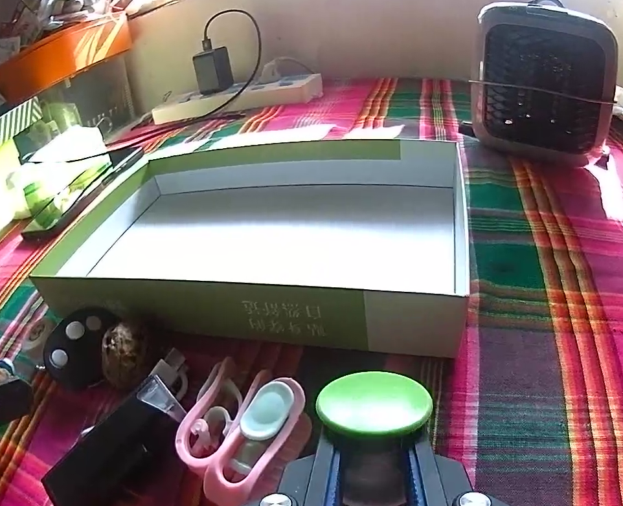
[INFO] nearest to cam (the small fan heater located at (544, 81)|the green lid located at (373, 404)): the green lid
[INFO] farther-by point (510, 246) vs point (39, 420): 4.4cm
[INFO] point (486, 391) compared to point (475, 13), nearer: point (486, 391)
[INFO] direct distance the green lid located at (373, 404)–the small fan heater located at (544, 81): 27.7cm
